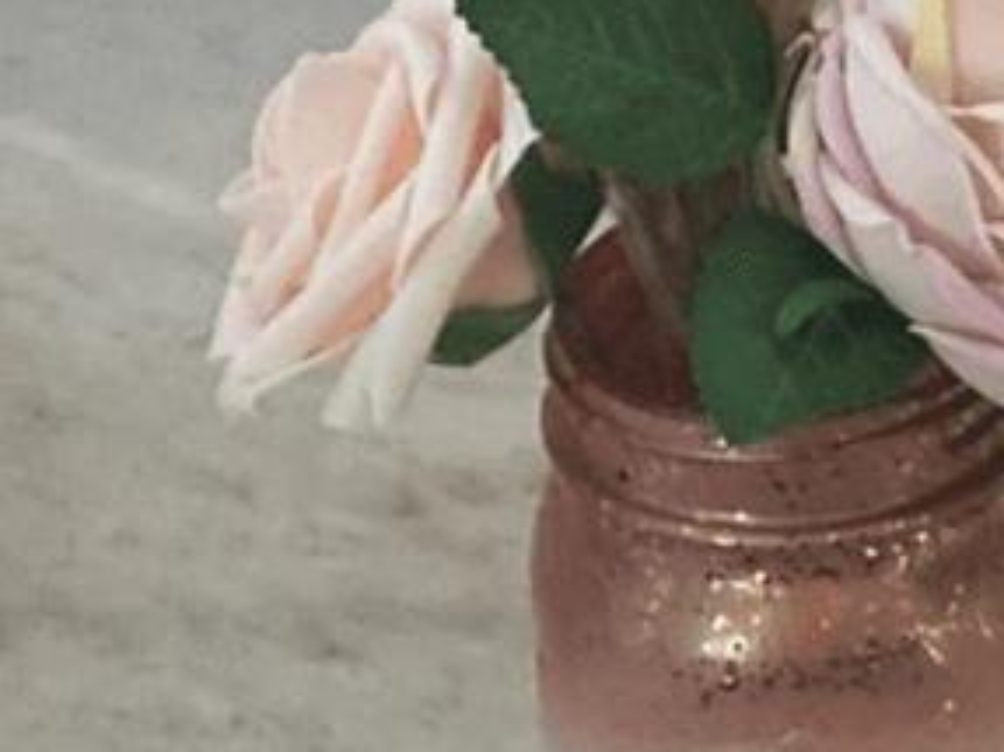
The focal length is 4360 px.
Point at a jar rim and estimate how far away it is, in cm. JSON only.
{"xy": [778, 449], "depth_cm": 63.0}
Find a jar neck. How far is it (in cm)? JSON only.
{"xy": [760, 473], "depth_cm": 63.3}
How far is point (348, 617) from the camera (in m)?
0.836
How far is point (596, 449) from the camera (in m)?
0.648
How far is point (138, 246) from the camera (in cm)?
96.7
